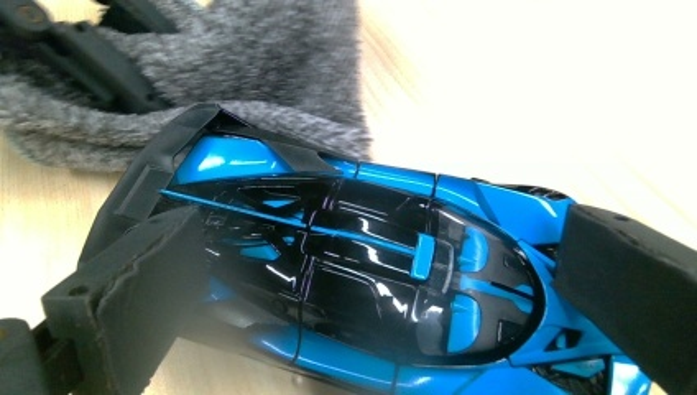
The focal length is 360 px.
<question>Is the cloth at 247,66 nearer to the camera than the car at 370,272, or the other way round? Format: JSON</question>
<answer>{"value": "car"}</answer>
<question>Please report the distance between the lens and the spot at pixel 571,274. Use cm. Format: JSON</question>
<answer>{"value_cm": 7.5}</answer>
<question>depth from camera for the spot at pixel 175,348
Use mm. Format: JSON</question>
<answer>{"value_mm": 111}</answer>
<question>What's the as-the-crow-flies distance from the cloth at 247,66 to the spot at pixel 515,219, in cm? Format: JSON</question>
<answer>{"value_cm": 11.2}</answer>
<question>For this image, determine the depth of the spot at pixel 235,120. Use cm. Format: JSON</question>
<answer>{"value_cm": 11.0}</answer>
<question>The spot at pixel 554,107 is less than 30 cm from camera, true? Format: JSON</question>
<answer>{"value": true}</answer>
